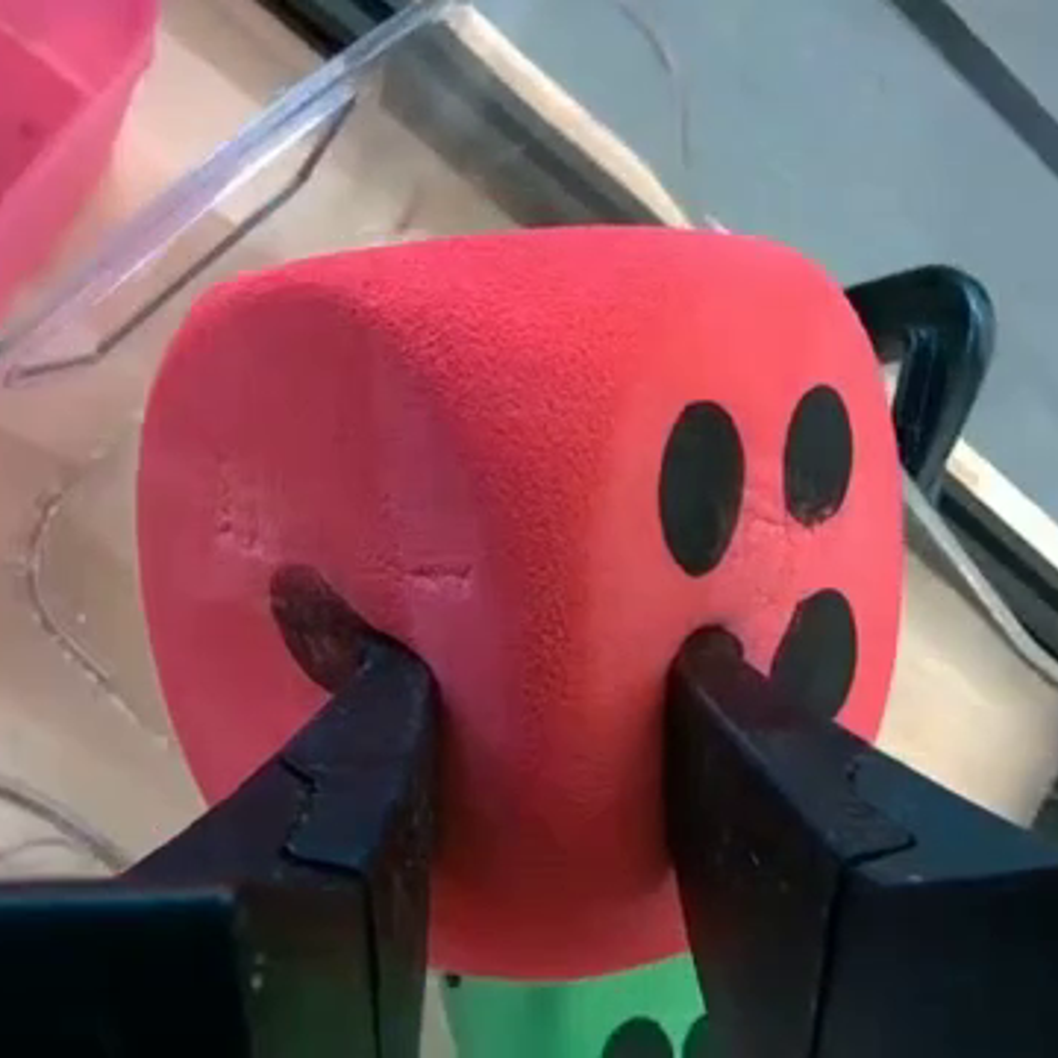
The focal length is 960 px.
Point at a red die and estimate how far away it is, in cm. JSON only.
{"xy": [518, 559], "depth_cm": 8.5}
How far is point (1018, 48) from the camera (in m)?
1.436
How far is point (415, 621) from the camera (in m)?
0.092
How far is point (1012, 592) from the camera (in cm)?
33.2
